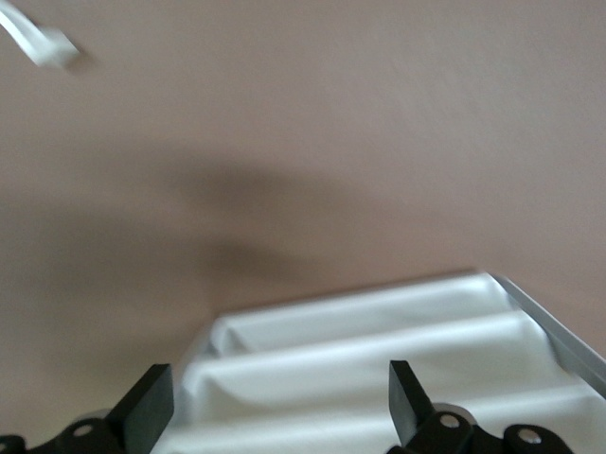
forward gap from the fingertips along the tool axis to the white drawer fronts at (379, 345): 10 cm.
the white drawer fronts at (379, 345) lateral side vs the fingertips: Right.
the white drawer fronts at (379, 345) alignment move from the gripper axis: 6 cm right / 3 cm down.
